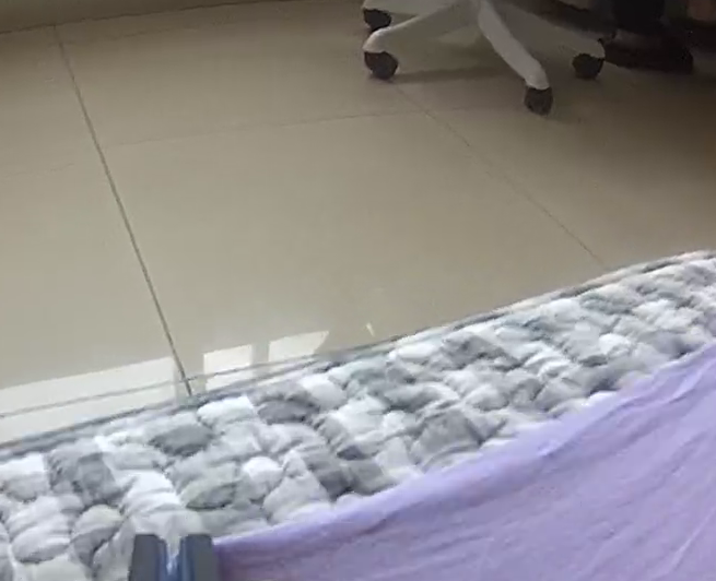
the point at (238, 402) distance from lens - 233 millimeters
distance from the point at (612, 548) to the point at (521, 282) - 787 millimeters
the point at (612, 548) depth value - 193 millimeters
